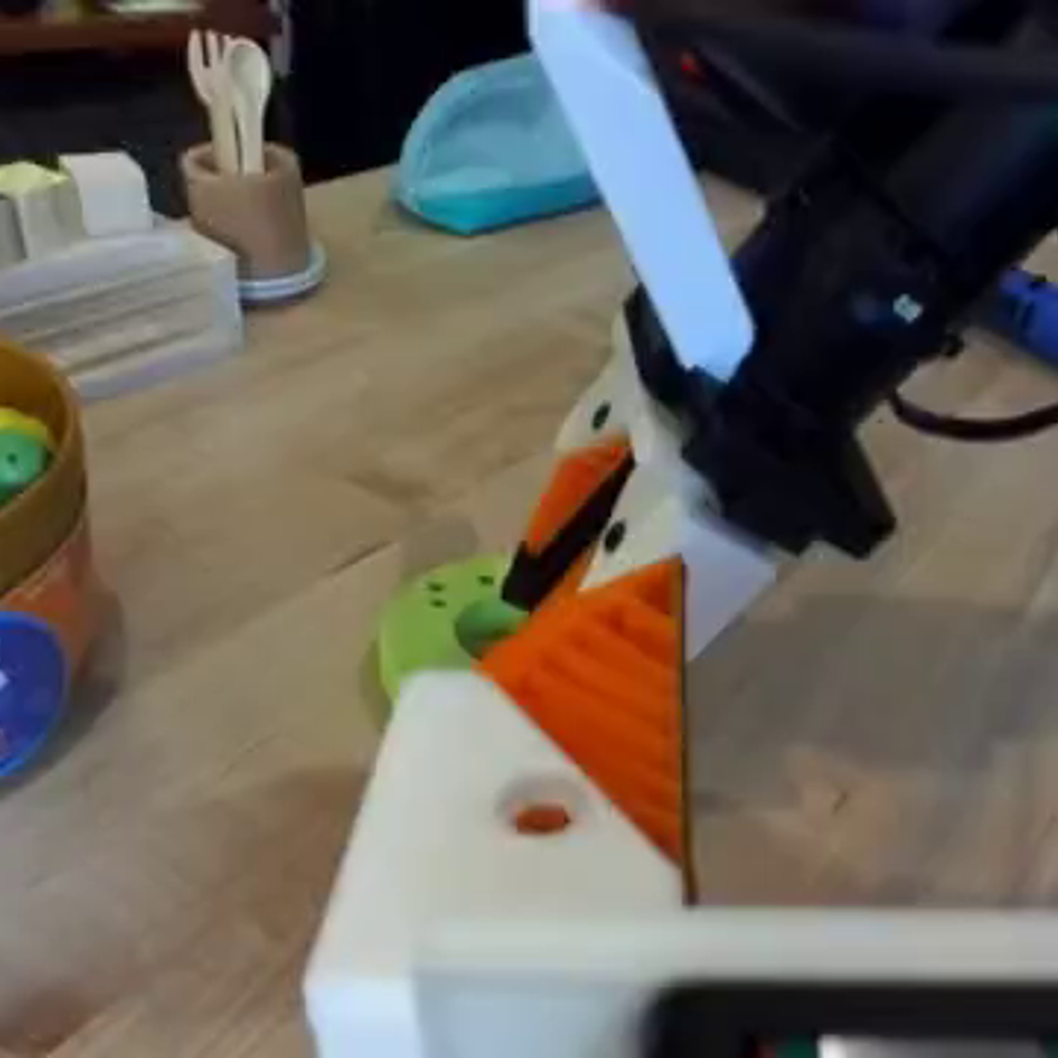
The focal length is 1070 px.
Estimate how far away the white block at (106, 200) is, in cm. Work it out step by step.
Actual size ~ 3.9 cm
Endpoints: (102, 153), (110, 234)
Apparent size = sqrt((110 - 102)**2 + (234 - 153)**2) = 81 px
Depth = focal length * actual size / apparent size = 1070 * 3.9 / 81 = 51.5 cm
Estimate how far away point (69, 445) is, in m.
0.298
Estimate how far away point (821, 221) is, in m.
0.262
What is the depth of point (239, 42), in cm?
56.8
